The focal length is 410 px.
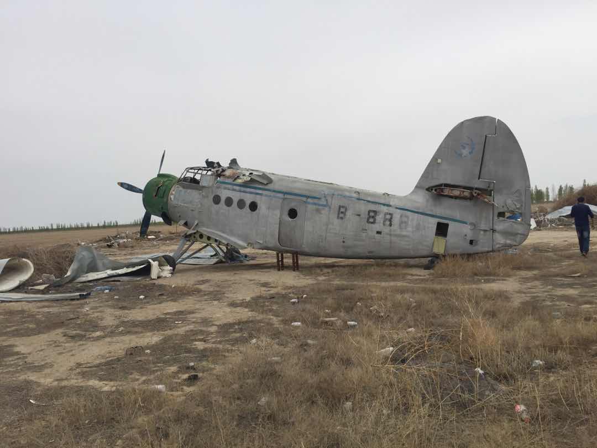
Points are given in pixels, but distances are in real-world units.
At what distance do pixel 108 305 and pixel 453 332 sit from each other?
726 centimetres

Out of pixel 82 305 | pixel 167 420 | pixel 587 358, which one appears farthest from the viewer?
pixel 82 305

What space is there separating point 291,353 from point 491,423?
98.6 inches

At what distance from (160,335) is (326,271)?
306 inches

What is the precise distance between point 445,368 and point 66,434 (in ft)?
12.0

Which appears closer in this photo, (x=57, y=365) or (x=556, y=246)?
(x=57, y=365)

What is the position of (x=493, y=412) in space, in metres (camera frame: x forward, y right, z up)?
(3.50, 1.64, -1.59)

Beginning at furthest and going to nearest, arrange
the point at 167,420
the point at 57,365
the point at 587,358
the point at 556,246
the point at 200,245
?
the point at 200,245, the point at 556,246, the point at 57,365, the point at 587,358, the point at 167,420

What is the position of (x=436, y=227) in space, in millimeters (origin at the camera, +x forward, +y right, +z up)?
(12898, 4289, -112)

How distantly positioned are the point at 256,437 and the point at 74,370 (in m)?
3.13

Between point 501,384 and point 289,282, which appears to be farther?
point 289,282

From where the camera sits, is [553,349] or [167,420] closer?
[167,420]

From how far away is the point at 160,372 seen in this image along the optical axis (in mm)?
4859

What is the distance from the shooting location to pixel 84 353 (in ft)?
19.2

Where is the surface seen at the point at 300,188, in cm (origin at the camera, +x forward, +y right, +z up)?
(1416, 8, 120)

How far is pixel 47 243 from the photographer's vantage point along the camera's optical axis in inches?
1220

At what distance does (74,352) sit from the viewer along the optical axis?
5.94 m

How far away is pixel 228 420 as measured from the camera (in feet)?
11.4

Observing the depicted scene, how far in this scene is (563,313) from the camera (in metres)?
6.55

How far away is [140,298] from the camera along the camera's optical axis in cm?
988

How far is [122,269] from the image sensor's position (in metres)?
12.9

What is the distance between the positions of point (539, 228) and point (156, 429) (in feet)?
106

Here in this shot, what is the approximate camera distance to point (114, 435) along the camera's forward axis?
3439mm
